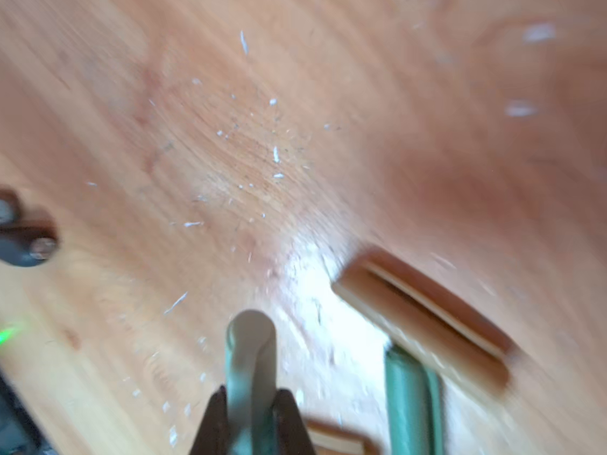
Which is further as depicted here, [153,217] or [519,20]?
[153,217]

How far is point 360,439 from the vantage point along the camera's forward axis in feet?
0.518

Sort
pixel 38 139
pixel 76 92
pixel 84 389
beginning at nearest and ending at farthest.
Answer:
1. pixel 76 92
2. pixel 38 139
3. pixel 84 389

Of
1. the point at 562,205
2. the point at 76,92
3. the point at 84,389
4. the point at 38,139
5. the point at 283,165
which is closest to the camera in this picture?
the point at 562,205

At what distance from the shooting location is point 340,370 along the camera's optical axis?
0.499ft

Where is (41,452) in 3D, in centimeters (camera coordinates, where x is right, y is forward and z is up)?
(-22.7, 29.5, -18.2)

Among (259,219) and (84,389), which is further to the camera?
(84,389)

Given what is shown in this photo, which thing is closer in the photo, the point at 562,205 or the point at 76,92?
the point at 562,205

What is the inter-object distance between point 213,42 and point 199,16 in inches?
0.44

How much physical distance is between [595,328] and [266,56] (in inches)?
4.98

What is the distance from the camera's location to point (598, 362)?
0.391 feet

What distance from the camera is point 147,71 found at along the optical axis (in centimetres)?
14.7

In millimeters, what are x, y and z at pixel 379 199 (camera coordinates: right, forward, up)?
(25, 127, 9)

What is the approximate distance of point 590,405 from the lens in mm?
123

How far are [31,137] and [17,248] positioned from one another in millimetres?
62

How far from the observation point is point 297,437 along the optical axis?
78 mm

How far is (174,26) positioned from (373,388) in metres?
0.155

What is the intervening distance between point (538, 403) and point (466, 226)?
0.057 meters

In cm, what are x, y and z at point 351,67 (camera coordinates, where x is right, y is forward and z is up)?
(1.5, 11.8, 4.9)

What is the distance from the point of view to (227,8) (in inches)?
4.96

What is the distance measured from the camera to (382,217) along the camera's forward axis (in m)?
0.128

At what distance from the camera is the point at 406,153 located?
12.0 centimetres

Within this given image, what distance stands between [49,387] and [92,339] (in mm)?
86
